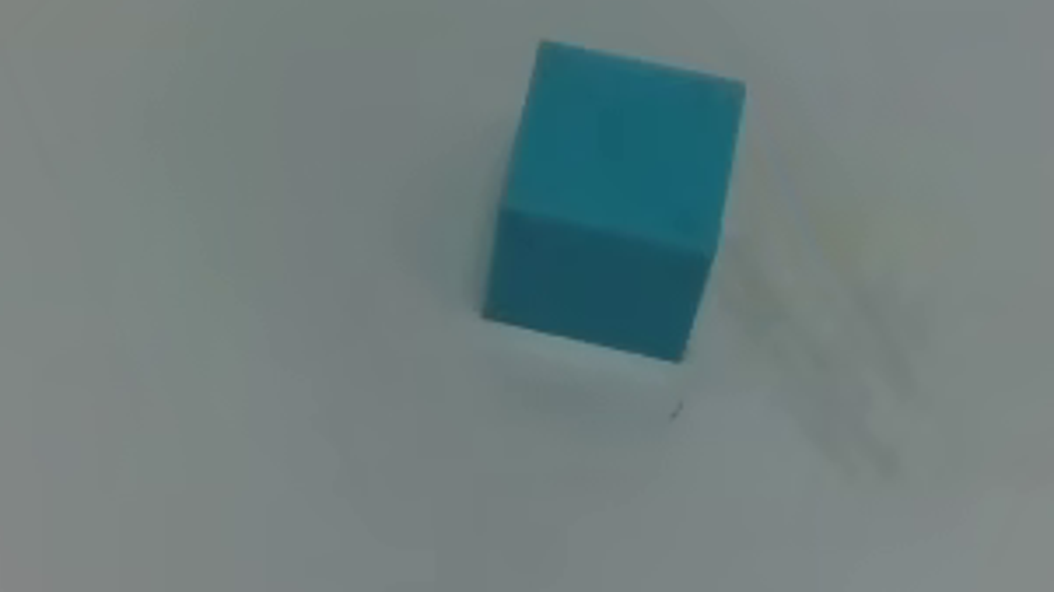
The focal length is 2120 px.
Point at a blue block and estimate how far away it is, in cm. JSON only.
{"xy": [618, 180], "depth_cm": 38.9}
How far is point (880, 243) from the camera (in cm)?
43.2
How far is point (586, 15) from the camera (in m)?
0.460
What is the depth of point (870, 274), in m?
0.427
